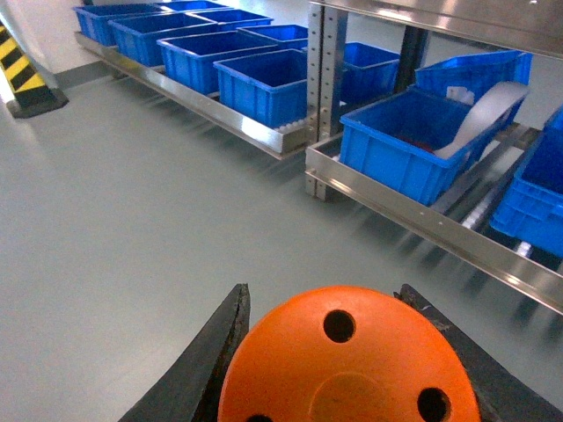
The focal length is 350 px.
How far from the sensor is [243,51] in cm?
167.3

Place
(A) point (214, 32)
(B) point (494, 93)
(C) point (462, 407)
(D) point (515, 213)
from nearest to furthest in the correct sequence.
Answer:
1. (C) point (462, 407)
2. (D) point (515, 213)
3. (B) point (494, 93)
4. (A) point (214, 32)

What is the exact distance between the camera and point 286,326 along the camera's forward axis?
6.8 centimetres

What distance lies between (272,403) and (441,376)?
3.1 centimetres

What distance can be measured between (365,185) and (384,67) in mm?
853

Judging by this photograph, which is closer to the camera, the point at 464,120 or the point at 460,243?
the point at 460,243

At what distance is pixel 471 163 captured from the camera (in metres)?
1.198

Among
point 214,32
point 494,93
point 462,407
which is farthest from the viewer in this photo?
point 214,32

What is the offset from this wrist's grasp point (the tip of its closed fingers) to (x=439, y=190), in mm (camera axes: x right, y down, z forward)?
(429, -106, 909)

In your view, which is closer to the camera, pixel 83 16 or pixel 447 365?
pixel 447 365

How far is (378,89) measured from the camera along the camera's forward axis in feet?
5.768

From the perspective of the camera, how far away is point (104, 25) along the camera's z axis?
209.1 centimetres

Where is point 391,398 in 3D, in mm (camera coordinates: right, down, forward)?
(20, 34, 67)

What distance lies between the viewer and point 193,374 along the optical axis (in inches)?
2.70

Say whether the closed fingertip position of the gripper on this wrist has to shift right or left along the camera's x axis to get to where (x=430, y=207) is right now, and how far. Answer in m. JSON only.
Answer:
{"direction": "right", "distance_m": 0.406}

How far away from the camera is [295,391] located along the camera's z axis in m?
0.062

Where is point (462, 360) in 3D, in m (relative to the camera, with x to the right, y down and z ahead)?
(0.037, 0.030, 0.074)

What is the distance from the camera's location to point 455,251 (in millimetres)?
1014

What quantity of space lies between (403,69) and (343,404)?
1.845 metres

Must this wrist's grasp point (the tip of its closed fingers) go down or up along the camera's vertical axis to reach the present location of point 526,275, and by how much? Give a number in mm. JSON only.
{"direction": "down", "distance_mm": 123}

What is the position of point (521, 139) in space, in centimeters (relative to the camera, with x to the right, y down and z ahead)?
(100.0, -34.3, 149.4)

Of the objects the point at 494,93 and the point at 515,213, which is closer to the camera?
the point at 515,213

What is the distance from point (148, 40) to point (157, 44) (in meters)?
0.180

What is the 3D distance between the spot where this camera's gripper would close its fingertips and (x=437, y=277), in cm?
132.7

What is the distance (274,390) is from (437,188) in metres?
1.047

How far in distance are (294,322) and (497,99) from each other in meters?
1.384

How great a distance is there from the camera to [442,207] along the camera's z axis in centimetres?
103.0
